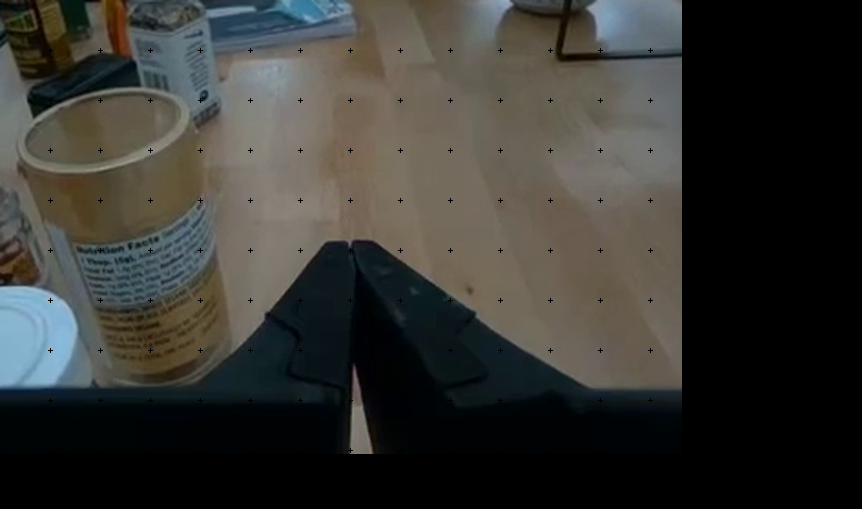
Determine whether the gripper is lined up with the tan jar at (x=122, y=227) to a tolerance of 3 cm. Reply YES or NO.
NO.

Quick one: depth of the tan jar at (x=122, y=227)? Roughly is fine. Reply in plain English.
The tan jar at (x=122, y=227) is at a depth of 19 cm.

